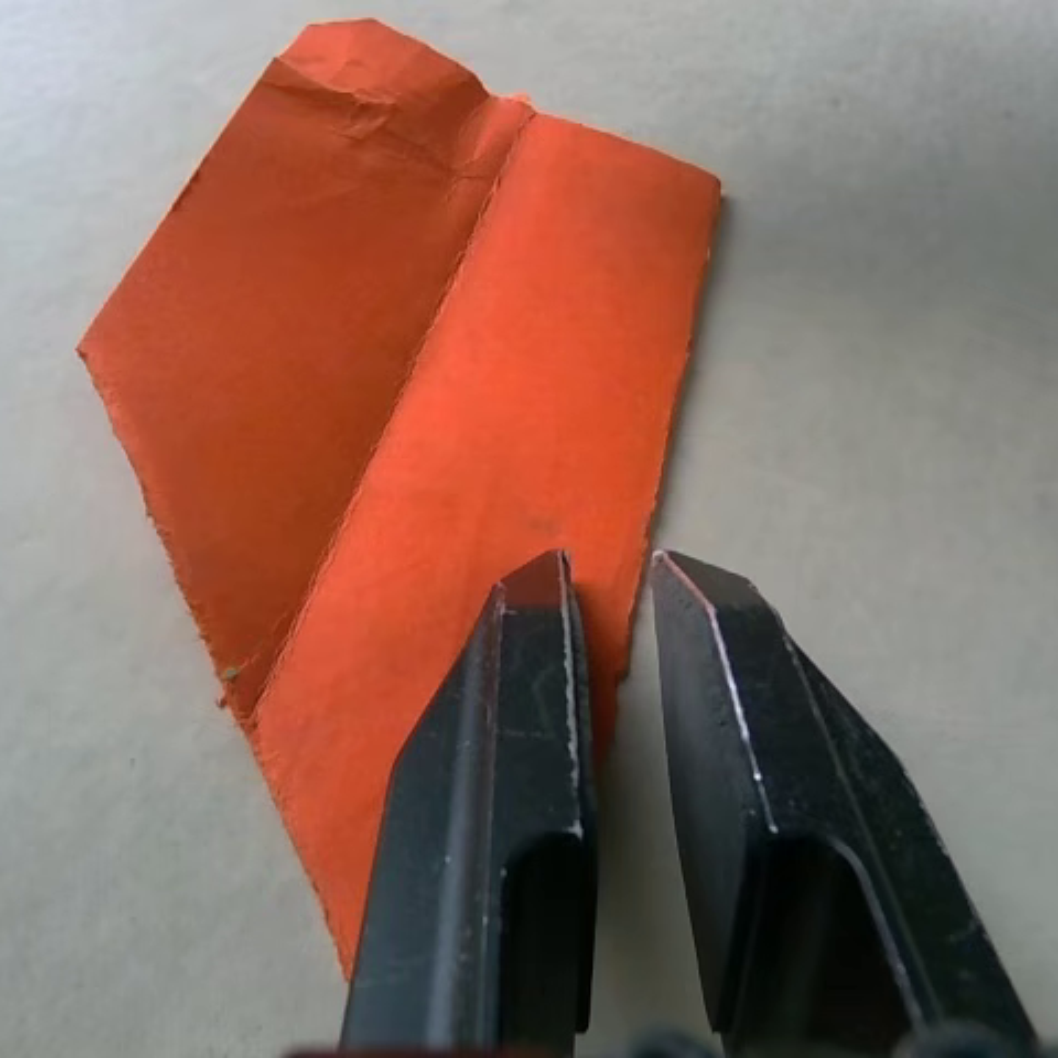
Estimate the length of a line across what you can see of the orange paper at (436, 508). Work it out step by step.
Real size ≈ 6.6 cm
Endpoints: (127, 446), (643, 550)
Size in the image = √((643 - 127)² + (550 - 446)²) = 526 px
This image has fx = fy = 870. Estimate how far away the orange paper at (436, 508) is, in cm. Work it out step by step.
Depth = focal length × real size / size in the image = 870 × 6.6 / 526 = 10.9 cm
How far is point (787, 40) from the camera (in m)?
0.177
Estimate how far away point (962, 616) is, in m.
0.113
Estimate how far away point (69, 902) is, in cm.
8.6
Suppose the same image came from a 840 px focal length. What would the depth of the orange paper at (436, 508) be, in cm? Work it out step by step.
Depth = focal length × real size / size in the image = 840 × 6.6 / 526 = 10.5 cm
